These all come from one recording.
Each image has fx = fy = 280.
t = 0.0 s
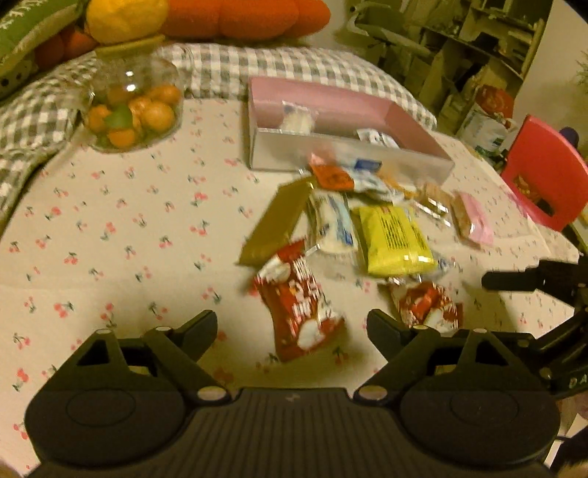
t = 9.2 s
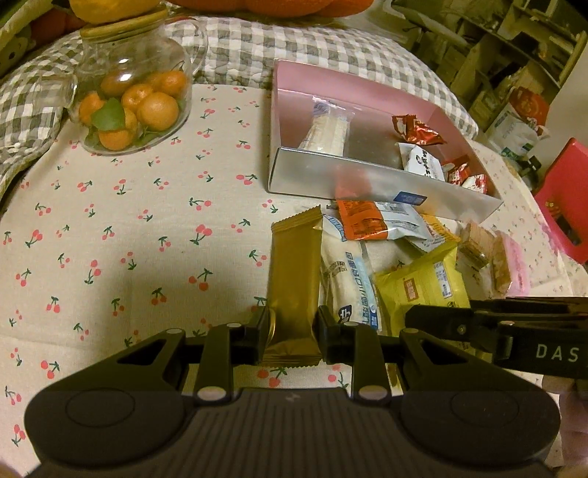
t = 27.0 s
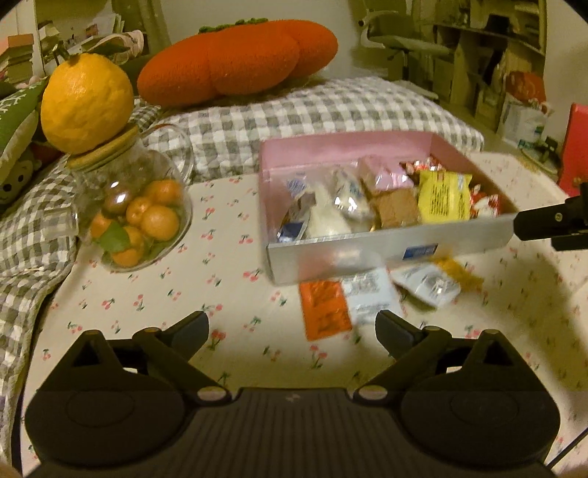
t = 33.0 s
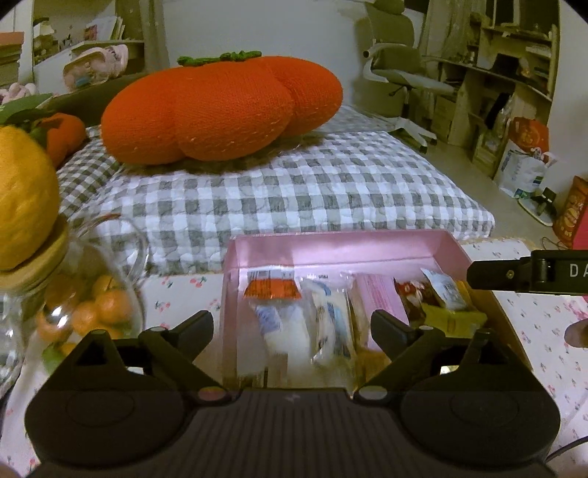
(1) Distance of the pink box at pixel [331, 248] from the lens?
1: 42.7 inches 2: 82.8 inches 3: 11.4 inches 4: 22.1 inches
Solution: 3
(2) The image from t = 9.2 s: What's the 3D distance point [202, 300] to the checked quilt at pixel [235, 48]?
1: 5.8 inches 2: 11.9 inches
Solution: 2
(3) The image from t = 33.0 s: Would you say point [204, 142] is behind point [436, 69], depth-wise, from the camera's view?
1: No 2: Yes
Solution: 1
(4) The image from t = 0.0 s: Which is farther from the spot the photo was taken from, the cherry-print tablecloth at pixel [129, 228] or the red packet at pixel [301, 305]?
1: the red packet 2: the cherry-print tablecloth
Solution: 2
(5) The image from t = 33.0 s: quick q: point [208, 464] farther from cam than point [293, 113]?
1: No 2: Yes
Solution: 1
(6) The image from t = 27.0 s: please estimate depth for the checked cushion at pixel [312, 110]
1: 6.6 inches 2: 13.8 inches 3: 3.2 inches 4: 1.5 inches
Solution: 2
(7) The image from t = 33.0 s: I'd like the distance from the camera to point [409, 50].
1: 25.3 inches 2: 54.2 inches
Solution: 2
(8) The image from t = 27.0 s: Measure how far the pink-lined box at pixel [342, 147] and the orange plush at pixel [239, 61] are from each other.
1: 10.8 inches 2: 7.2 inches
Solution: 2
